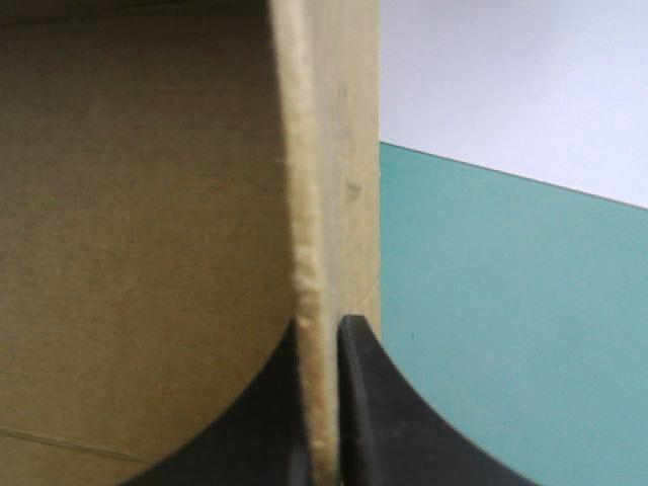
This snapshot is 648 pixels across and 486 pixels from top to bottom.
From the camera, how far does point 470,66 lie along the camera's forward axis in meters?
0.604

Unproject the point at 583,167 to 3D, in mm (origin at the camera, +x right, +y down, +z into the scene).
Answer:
(288, -58, 558)

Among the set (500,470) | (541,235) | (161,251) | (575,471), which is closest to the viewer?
(500,470)

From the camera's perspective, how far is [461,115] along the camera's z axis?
23.70 inches

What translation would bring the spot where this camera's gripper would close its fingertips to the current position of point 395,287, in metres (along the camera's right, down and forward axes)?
(0.073, 0.037, 0.389)

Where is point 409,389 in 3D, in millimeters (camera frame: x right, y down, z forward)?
(15, 29, 86)

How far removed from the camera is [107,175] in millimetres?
179

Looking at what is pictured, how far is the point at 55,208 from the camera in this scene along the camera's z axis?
0.186 meters

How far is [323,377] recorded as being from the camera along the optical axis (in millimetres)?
92

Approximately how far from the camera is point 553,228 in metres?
0.533

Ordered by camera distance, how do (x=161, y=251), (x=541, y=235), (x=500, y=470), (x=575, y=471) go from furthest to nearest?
1. (x=541, y=235)
2. (x=575, y=471)
3. (x=161, y=251)
4. (x=500, y=470)

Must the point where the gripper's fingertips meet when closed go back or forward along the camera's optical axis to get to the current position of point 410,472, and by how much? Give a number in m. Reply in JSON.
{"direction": "back", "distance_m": 0.061}

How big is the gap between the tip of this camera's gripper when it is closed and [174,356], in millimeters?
86

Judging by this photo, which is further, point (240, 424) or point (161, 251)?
point (161, 251)

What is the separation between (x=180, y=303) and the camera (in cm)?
18.1

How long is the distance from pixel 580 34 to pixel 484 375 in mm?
394

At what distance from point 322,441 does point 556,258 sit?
1.609 ft

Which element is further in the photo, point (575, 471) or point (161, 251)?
point (575, 471)

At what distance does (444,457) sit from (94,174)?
157 mm

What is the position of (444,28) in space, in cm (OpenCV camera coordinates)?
(14.9, -23.4, 61.7)

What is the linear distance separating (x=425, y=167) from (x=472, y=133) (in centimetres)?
7.1

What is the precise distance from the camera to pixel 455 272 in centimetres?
51.5

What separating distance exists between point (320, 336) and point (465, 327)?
42.5cm

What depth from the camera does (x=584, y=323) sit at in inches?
18.93

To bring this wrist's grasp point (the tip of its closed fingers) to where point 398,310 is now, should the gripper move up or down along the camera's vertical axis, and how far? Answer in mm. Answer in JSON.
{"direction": "down", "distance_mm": 58}

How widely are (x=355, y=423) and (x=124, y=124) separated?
14.0 centimetres
